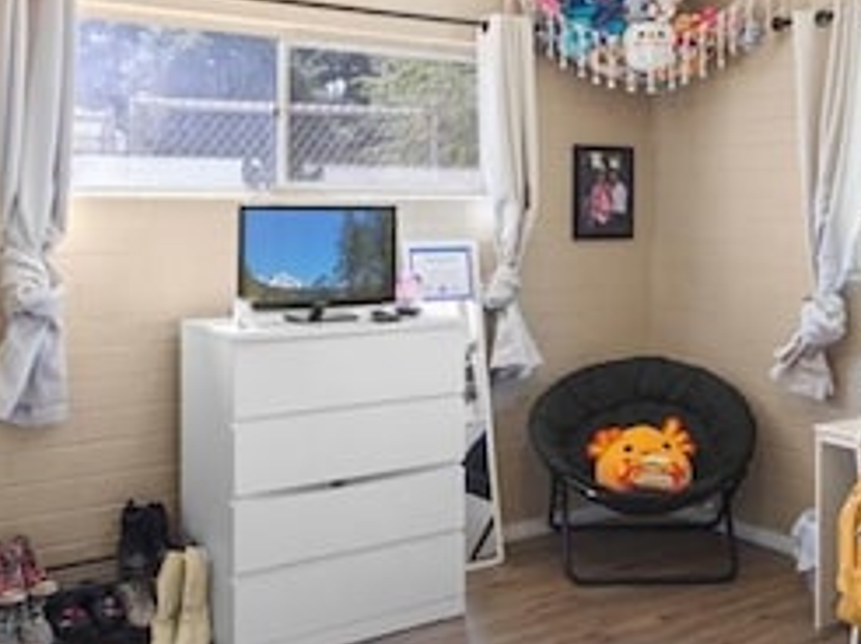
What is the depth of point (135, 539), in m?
3.627
